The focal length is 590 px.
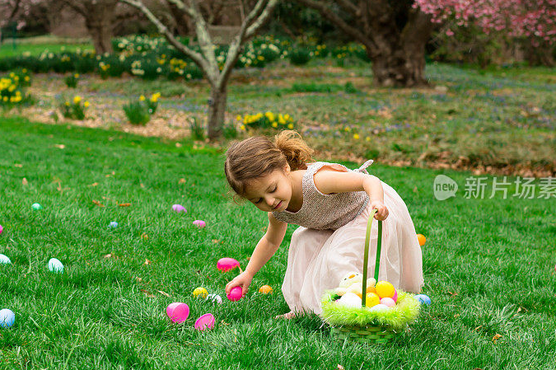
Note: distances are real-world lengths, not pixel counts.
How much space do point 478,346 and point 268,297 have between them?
46.0 inches

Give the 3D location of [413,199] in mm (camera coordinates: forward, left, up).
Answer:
(6280, -1446, -159)

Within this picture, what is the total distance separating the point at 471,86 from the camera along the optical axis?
54.9ft

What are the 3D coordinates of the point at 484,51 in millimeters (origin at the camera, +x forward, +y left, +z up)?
(22968, -8102, 5229)

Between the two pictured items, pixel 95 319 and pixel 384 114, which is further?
pixel 384 114

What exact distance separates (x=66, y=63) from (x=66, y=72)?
0.50 meters

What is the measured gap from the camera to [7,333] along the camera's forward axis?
8.28 ft

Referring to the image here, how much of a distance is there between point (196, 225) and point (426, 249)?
68.6 inches

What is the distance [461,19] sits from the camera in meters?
12.5

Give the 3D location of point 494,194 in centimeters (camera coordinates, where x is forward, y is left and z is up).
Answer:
(694, -257, -12)

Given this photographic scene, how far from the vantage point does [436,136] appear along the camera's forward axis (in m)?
9.49

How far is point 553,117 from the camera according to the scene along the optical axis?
1232 cm

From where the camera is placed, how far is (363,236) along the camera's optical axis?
9.60ft

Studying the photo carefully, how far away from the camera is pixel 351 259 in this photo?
2863 millimetres

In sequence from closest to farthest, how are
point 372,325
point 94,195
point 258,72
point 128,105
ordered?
point 372,325, point 94,195, point 128,105, point 258,72

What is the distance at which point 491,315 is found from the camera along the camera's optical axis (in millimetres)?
3121

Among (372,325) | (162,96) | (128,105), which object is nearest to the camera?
(372,325)

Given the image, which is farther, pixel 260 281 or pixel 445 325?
pixel 260 281

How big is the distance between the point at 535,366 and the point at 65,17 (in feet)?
92.2

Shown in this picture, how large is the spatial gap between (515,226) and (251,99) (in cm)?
892

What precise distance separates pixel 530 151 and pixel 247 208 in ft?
16.0

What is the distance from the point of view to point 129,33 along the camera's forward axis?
33.2 metres
